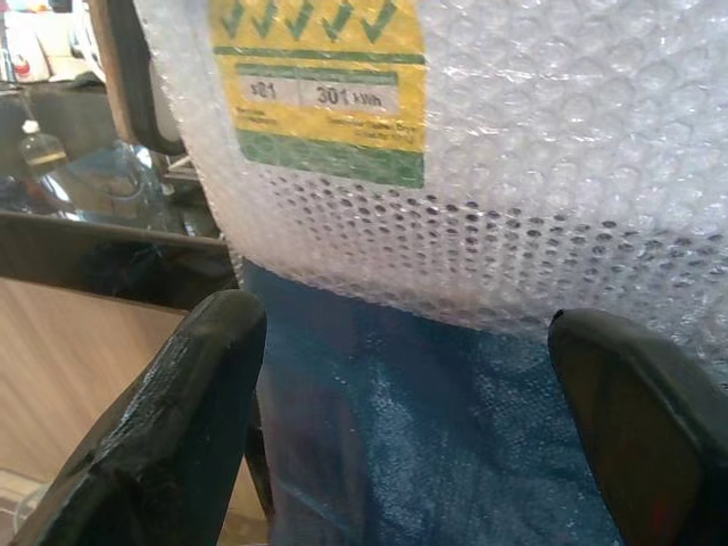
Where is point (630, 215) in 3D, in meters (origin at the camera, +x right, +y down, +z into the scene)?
(0.081, -0.018, 0.141)

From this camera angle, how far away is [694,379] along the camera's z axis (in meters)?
0.07

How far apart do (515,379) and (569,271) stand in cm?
7.1

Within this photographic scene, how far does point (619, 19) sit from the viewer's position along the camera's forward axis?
0.370 feet

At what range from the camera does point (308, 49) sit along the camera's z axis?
147 millimetres

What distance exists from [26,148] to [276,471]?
3.399ft

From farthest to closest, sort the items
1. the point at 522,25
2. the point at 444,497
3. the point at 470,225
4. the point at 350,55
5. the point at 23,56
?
the point at 23,56 > the point at 444,497 > the point at 470,225 > the point at 350,55 > the point at 522,25

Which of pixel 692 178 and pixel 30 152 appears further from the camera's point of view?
pixel 30 152

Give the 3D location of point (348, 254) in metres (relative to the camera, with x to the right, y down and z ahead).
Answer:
(-0.009, -0.008, 0.203)

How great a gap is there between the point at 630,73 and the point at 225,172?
0.16m

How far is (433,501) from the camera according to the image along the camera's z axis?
10.75 inches

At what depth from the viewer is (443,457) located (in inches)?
10.13

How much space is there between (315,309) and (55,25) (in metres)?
1.07

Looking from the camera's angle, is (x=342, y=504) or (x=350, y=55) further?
(x=342, y=504)

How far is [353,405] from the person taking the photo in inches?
10.59

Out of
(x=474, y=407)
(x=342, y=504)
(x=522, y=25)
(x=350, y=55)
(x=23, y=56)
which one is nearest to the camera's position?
(x=522, y=25)

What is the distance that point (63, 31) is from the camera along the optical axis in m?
0.94

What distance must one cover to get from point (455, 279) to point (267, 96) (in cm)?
10.0

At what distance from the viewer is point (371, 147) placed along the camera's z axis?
160 millimetres

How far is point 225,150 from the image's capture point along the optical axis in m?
0.19

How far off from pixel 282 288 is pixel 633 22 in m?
0.19

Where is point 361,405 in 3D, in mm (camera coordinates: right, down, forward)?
(-4, 77, 266)
